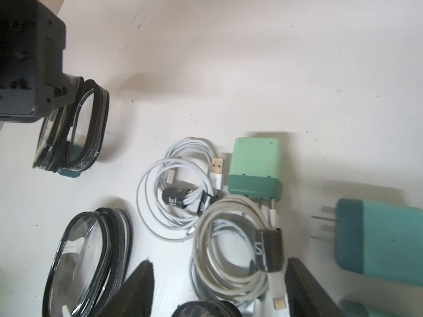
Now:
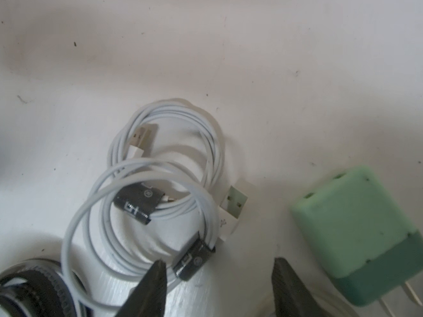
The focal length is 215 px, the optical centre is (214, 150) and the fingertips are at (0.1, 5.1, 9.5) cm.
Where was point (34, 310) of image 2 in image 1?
[108, 225]
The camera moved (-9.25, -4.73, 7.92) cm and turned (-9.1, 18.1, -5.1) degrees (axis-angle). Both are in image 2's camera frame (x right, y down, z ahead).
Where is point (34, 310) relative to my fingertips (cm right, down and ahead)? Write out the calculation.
In image 1: (108, 225)
Lens distortion: small
Corrected for the turn = (108, 225) rotated by (9.1, -18.1, 5.1) degrees = (5, 187)
Disparity in y = 187 - 310 = -123 px
Pixels from centre = 187 - 150 = 37 px
Depth = (focal length * move down - pixels from centre * move ahead) / disparity = (215 * (-4.73) - 37 * 7.92) / (-123) = (-1016.95 - 293.04) / (-123) = -1309.99 / (-123) = 10.7 cm
Right of the camera ≈ -9.0 cm
Down from the camera ≈ 7.4 cm
Offset = (right, down, depth) - fingertips = (-9.0, 7.4, 10.7) - (0.1, 5.1, 9.5) = (-9.1, 2.3, 1.2) cm
Between the fingers? no
